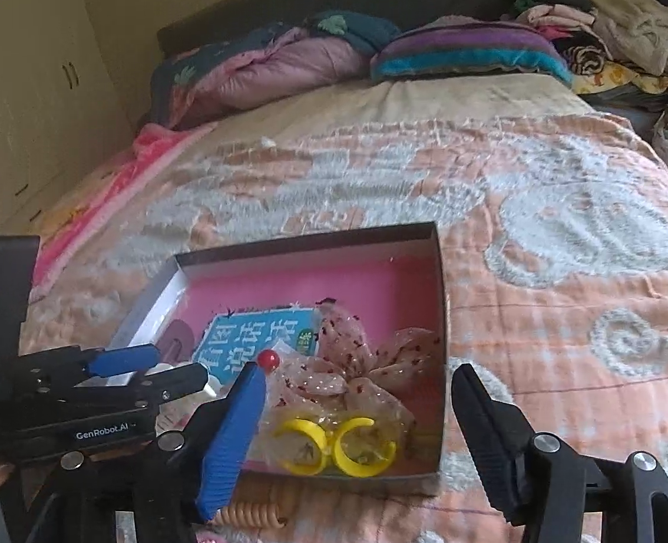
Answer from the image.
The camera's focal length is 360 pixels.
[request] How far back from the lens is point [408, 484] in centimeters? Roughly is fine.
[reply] 16 centimeters.
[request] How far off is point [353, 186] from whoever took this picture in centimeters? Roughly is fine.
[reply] 49 centimeters.
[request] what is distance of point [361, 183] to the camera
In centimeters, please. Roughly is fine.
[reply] 49 centimeters.
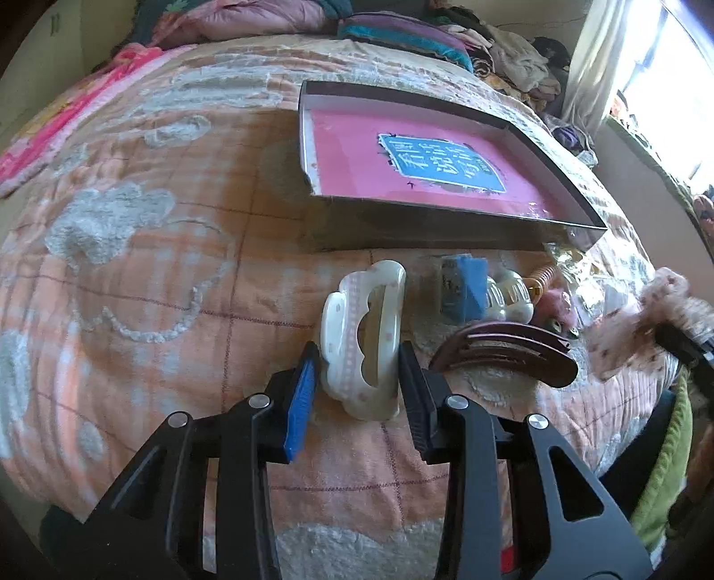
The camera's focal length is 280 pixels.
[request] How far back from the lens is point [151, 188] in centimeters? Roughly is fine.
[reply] 16 centimeters.
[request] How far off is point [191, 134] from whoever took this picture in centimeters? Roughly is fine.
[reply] 21 centimeters.
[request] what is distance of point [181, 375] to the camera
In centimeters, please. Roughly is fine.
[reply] 11 centimeters.
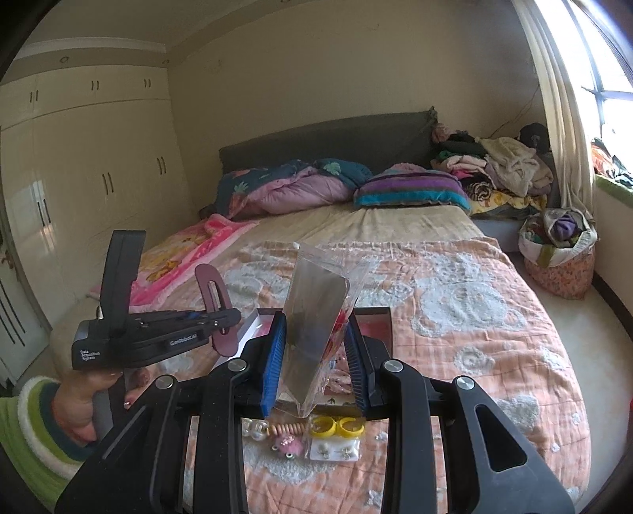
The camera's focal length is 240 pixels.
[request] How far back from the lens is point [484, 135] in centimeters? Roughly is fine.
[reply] 159 centimeters.
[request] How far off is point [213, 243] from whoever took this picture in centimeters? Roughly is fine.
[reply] 112 centimeters.
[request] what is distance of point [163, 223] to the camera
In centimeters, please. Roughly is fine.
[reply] 241 centimeters.
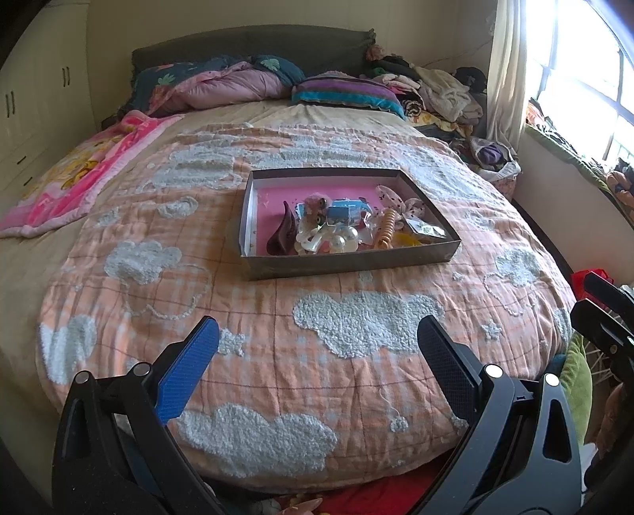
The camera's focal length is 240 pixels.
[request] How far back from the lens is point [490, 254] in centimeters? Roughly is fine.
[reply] 35 centimeters.
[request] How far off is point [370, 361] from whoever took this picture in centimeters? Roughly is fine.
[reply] 23 centimeters.
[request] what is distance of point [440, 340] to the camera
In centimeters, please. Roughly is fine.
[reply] 9 centimeters.
